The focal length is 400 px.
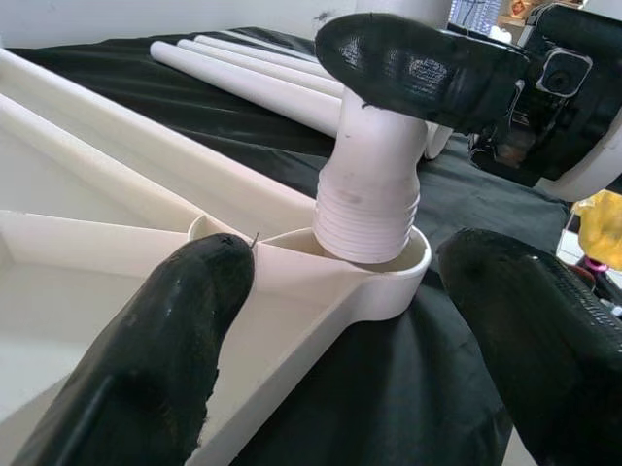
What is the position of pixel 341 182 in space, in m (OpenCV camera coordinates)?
(0.012, -0.023, 0.180)

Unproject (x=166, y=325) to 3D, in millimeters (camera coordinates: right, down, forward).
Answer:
(-23, 15, 62)

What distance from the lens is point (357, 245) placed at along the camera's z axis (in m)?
0.188

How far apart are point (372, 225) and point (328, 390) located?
7.5 cm

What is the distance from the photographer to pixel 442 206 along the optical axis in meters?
0.323

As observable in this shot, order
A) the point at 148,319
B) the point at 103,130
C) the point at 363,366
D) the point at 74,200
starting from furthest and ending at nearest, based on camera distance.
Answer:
the point at 103,130 > the point at 74,200 > the point at 363,366 > the point at 148,319

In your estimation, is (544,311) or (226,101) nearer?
(544,311)

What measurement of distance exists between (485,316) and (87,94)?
1.079 feet

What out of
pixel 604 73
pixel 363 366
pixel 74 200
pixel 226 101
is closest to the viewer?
pixel 604 73

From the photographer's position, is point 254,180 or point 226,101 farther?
point 226,101

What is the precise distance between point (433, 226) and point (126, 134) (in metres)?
0.237

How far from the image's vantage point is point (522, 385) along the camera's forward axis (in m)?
0.069

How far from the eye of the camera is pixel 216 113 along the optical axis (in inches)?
15.68

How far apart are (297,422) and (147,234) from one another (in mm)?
102

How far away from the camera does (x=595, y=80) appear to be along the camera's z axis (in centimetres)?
12.7

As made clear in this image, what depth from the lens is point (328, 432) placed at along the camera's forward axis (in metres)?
0.153

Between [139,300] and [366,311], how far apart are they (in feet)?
0.470

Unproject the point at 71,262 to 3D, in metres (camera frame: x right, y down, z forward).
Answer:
(-0.115, 0.015, 0.185)

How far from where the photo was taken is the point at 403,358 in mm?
186

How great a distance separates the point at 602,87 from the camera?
127 mm

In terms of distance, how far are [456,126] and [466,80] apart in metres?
0.018

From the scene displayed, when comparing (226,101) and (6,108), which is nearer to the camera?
(6,108)

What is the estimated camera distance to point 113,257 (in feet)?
0.599
